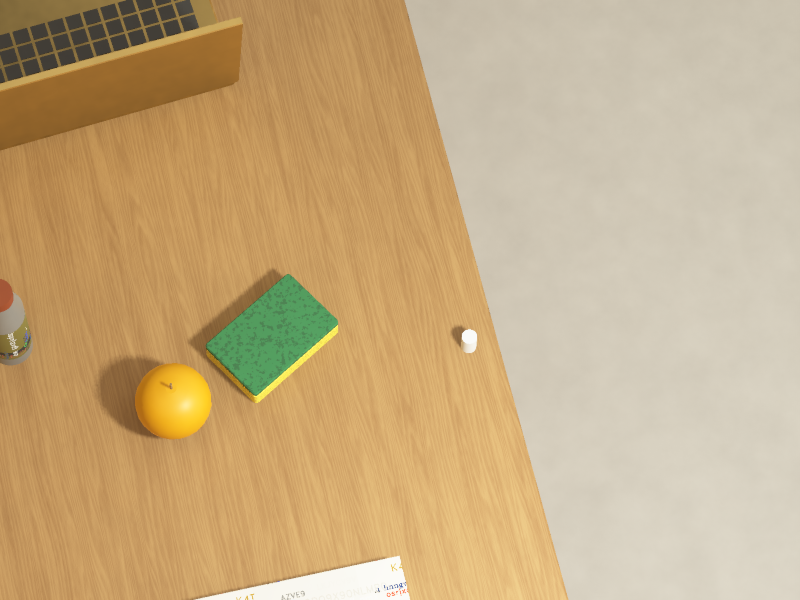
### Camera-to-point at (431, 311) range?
2.83 m

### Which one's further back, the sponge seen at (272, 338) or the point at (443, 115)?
The point at (443, 115)

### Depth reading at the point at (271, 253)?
2.85 m

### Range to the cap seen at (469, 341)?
2.79 m

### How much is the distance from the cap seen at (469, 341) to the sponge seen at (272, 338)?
0.20 m

